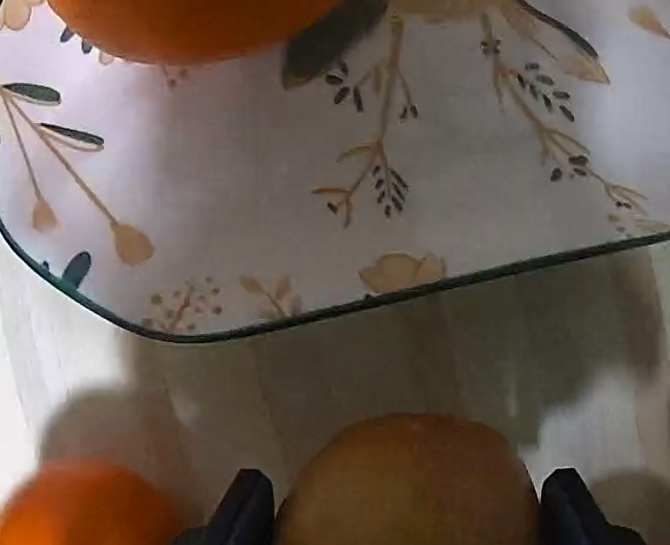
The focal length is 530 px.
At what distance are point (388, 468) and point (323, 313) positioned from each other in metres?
0.036

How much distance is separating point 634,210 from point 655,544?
0.351 feet

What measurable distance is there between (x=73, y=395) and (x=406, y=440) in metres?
0.105

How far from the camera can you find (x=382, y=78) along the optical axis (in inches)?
5.38

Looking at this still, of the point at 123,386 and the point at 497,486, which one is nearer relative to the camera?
the point at 497,486

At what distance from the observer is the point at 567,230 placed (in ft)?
0.377

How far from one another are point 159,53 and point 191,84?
1.23 inches

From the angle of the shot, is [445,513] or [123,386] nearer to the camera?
[445,513]

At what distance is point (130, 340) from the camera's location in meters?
0.143

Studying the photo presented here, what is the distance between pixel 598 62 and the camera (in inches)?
5.25

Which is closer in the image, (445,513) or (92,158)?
(445,513)

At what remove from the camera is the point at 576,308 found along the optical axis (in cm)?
13.6

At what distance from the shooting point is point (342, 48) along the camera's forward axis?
0.138m

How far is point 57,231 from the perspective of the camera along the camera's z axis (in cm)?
12.2

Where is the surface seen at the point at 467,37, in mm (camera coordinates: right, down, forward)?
(35, -67, 136)

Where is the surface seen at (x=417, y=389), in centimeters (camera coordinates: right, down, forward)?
(2.2, 3.1, 13.7)

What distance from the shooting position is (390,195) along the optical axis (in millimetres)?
132

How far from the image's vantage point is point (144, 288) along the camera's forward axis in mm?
121

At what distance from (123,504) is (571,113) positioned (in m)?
0.152

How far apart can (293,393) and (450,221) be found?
61mm

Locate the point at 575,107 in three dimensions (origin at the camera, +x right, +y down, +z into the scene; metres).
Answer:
(0.065, -0.048, 0.133)
